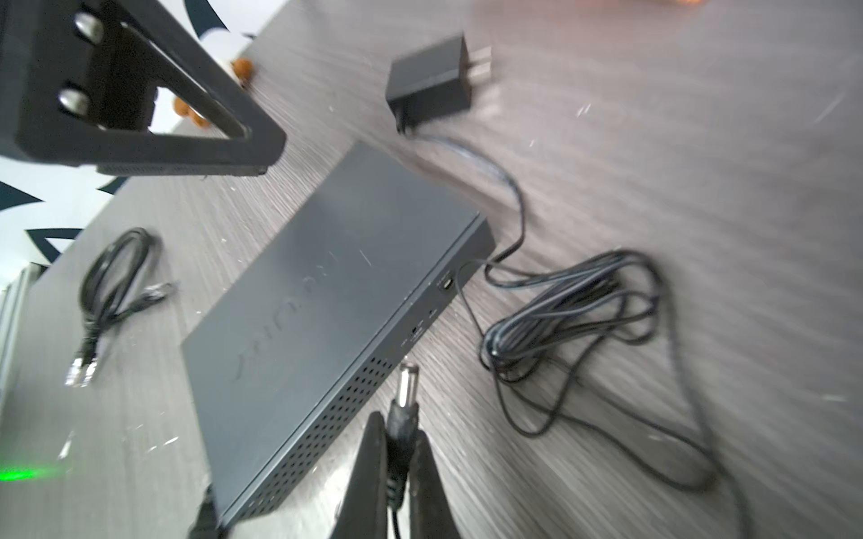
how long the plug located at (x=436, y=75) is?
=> 6.9 cm
